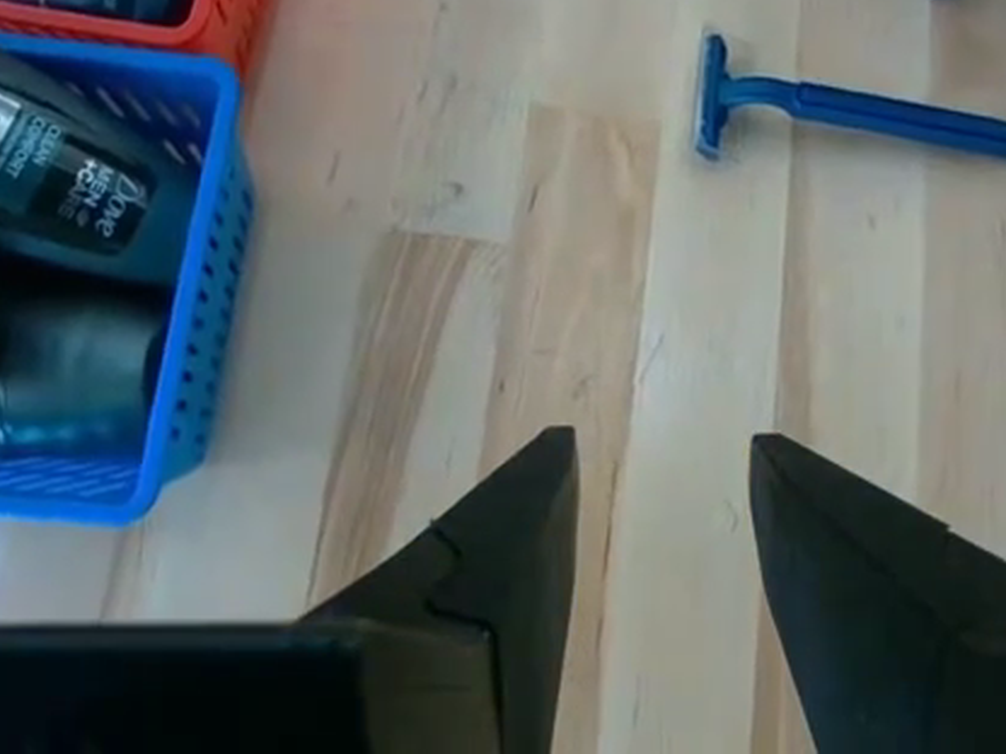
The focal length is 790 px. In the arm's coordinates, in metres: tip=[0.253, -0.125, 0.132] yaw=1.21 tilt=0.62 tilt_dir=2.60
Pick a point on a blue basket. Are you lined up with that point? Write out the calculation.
Blue basket: pixel (177, 344)
Spot straight below the gripper: (574, 501)
Error right in the image ≈ -0.097 m
Error up in the image ≈ 0.032 m
Image right, in the arm's axes = (cos(yaw), sin(yaw)) = (cos(1.21), sin(1.21)) = (0.353, 0.936)
Image up, in the arm's axes = (-sin(yaw), cos(yaw)) = (-0.936, 0.353)
Move = error right × image right + error up × image up = -0.097 × (0.353, 0.936) + 0.032 × (-0.936, 0.353) = (-0.064, -0.079) m
New position = tip + move = (0.253, -0.125) + (-0.064, -0.079) = (0.189, -0.204) m
Distance to move = √((-0.064)² + (-0.079)²) = 0.102 m
Lined up (within 0.02 m)? 0.102 ≥ 0.02, so no
